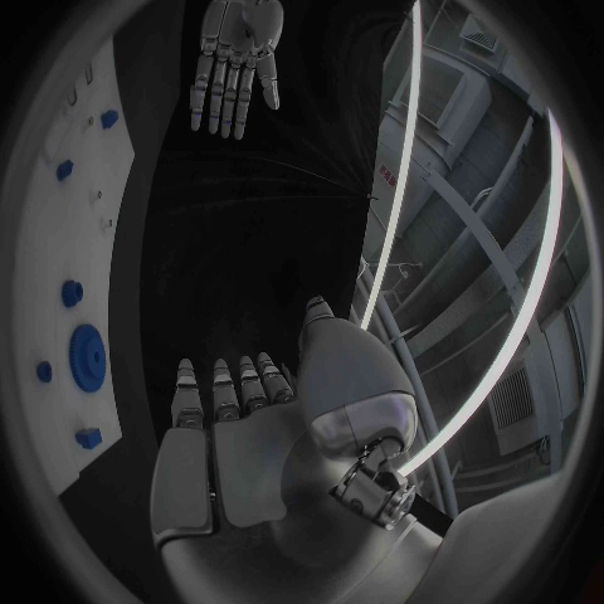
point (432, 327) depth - 1.80 m
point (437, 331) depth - 1.75 m
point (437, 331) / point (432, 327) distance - 0.08 m
